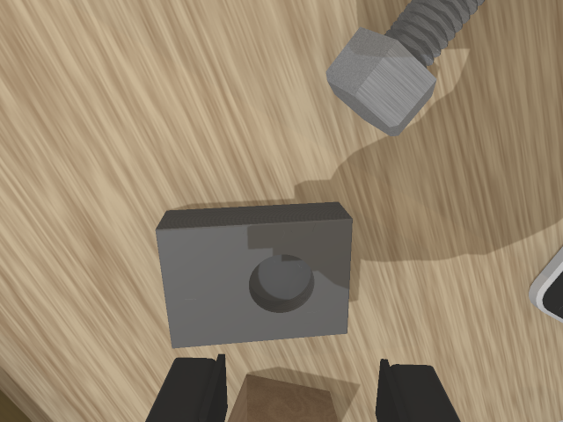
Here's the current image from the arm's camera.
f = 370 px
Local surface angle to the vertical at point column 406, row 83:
90 deg
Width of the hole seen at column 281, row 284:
2.6 centimetres
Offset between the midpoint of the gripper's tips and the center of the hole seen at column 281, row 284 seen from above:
0.7 centimetres
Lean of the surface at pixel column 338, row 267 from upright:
90 deg
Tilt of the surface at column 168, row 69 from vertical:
90 deg
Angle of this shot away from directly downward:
20 deg
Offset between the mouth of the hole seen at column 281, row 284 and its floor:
0.8 centimetres
